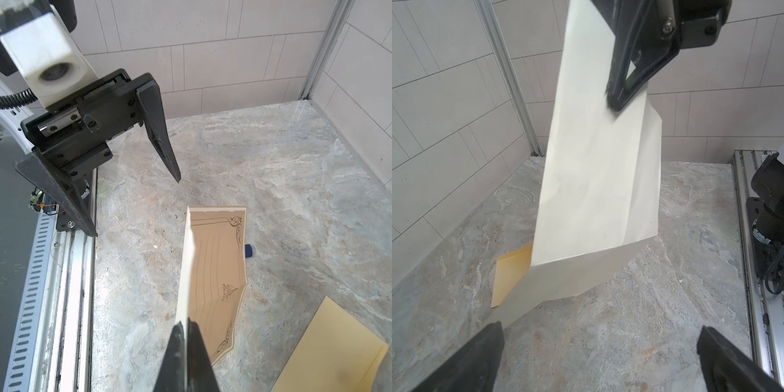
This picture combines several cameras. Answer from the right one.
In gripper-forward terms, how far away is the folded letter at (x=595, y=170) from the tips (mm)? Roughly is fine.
approximately 77 millimeters
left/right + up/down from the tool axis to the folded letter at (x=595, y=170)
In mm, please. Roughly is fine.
left: 1 millimeter, then up: 44 millimeters
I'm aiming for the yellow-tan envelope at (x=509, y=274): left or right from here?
left
